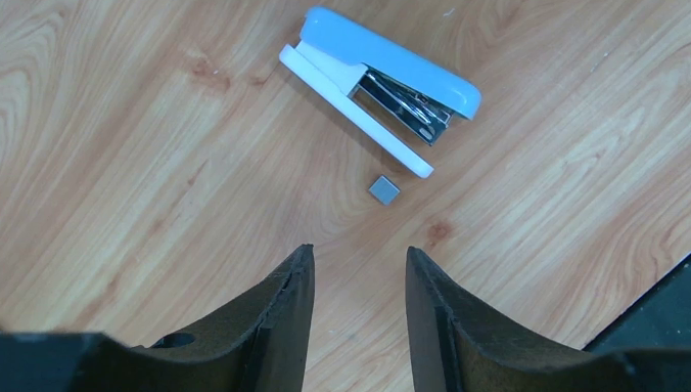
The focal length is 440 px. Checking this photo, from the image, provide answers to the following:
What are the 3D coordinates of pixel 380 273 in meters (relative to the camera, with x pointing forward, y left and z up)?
(0.276, -0.022, -0.049)

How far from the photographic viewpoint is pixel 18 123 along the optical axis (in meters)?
0.293

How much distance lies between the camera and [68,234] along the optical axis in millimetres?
301

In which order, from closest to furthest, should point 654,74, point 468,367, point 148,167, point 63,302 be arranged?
point 468,367 → point 654,74 → point 148,167 → point 63,302

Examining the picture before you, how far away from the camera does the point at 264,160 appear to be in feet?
0.902

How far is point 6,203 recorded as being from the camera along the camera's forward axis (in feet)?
0.995

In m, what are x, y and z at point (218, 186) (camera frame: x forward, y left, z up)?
(0.282, 0.080, 0.006)

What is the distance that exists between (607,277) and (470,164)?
0.108 meters

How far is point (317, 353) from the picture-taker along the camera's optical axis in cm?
29.0

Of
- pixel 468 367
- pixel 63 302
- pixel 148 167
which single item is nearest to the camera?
pixel 468 367

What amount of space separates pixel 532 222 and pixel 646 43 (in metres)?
0.116

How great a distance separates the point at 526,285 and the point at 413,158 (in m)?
0.110

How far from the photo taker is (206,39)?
0.269 metres

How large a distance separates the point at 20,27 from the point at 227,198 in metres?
0.167

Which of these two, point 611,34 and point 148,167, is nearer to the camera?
point 611,34

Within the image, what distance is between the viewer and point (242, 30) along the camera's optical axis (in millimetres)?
265

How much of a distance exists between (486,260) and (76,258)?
27.0 centimetres

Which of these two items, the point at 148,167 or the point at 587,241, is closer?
the point at 587,241

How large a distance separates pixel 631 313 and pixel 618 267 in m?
0.030

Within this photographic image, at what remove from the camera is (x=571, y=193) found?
25.3cm

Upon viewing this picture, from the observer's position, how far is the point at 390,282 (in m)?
0.276

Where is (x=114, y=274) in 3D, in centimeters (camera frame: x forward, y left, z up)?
(30.1, 15.5, -5.3)

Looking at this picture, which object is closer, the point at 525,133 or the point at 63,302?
the point at 525,133
